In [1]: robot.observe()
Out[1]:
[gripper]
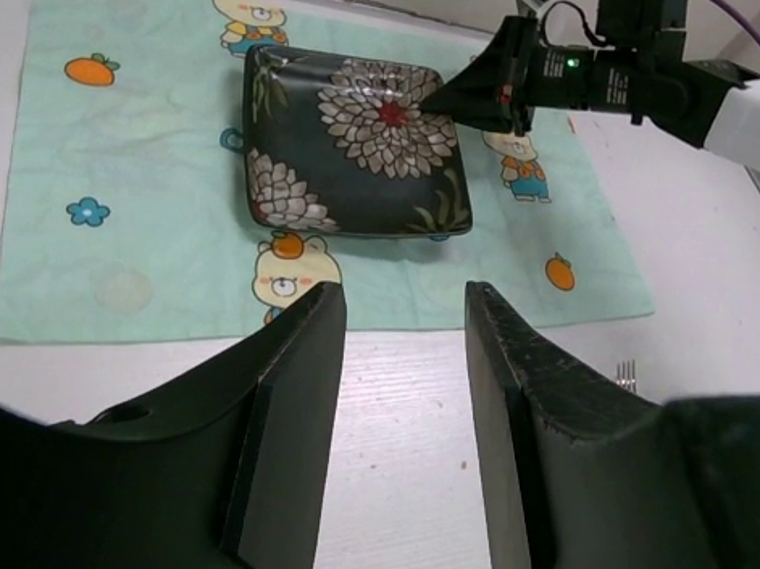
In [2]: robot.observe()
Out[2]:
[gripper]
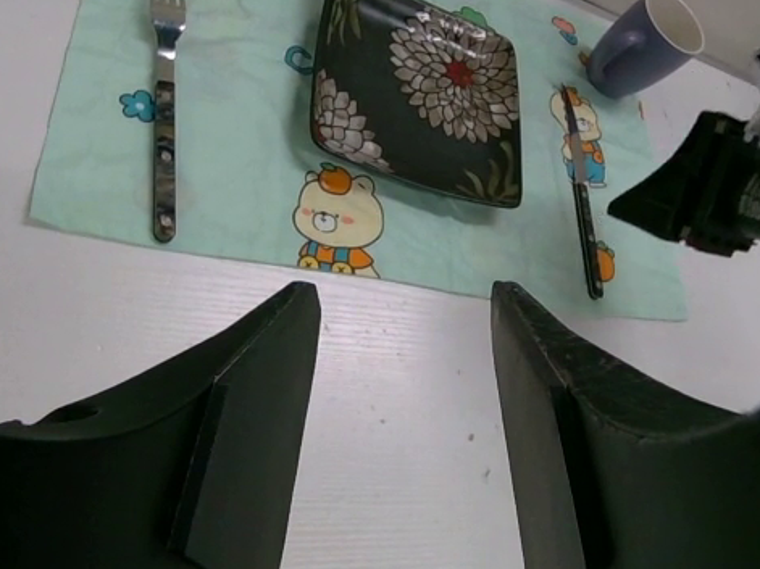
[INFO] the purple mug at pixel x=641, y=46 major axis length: 0.120 m
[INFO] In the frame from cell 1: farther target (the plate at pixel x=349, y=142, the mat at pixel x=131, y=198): the plate
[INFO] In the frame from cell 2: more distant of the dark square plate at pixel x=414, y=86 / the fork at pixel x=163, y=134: the dark square plate
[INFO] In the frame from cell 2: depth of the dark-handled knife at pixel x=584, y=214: 0.591 m
